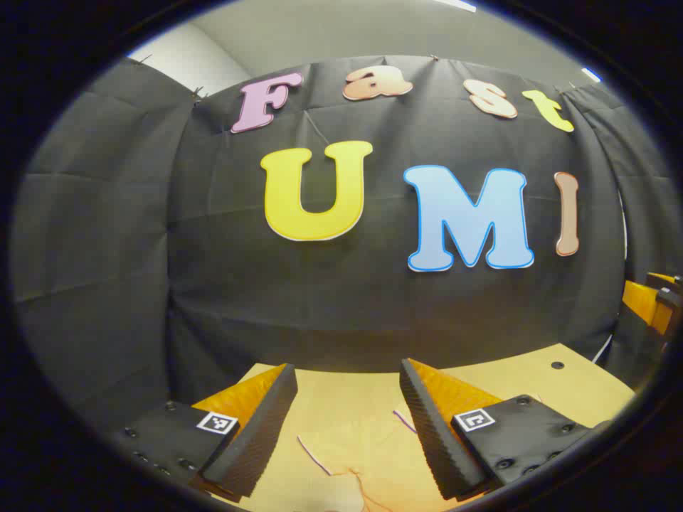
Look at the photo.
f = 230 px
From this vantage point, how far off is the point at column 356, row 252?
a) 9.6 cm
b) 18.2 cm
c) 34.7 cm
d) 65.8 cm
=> d
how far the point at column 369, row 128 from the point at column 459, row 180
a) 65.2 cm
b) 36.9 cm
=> b
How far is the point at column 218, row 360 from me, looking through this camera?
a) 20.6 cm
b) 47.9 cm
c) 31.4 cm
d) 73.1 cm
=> d
